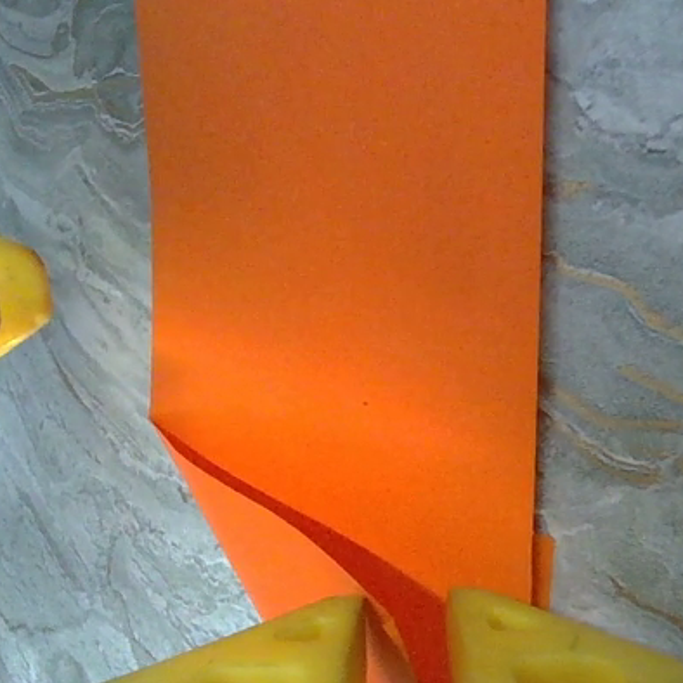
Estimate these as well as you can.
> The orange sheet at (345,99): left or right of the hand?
left
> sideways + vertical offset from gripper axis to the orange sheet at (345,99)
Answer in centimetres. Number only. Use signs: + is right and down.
[-1.0, -6.4]
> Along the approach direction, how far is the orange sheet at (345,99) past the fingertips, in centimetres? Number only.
5.7
